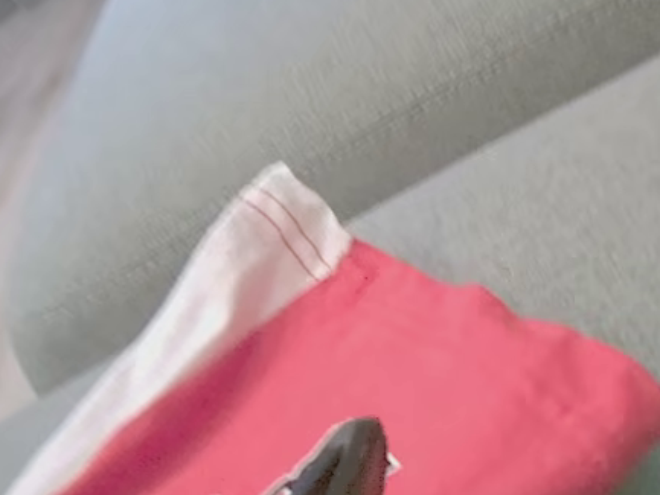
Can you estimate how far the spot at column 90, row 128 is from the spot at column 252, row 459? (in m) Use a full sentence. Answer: Measured point to point, the spot at column 252, row 459 and the spot at column 90, row 128 are 0.409m apart.
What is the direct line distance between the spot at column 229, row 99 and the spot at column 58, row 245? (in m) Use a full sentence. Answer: Going straight from the spot at column 229, row 99 to the spot at column 58, row 245 covers 0.127m.
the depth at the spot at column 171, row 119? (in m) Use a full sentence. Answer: Relative to the camera, the spot at column 171, row 119 sits at a depth of 0.481m.
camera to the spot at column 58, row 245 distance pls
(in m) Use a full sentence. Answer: From the viewpoint of this photo, the spot at column 58, row 245 is 0.477m away.
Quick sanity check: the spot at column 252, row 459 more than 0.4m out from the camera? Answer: No
